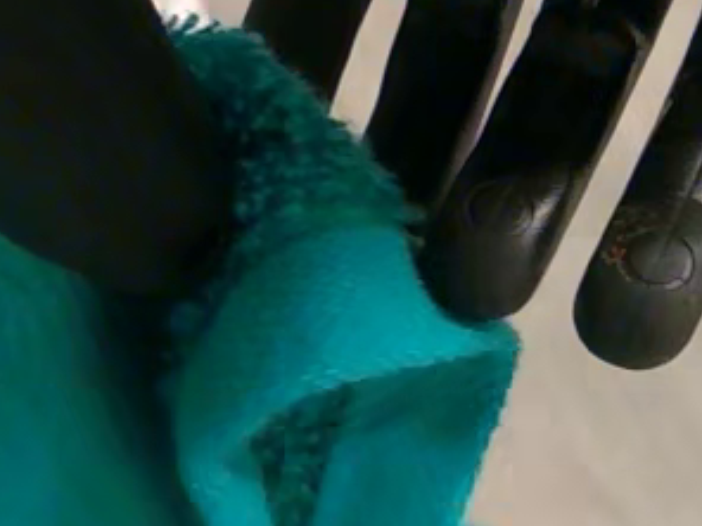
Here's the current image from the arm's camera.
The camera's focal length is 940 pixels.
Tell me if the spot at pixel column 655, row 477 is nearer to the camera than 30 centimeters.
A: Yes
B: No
B
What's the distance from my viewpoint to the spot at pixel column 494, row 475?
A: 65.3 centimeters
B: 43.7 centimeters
A
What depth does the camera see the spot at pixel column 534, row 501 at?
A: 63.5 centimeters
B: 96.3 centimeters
A
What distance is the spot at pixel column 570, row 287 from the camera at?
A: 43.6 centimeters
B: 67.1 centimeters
B
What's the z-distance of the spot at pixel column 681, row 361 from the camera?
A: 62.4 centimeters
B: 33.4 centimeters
A
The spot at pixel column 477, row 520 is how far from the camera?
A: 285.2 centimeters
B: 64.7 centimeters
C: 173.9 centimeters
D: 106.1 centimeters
B
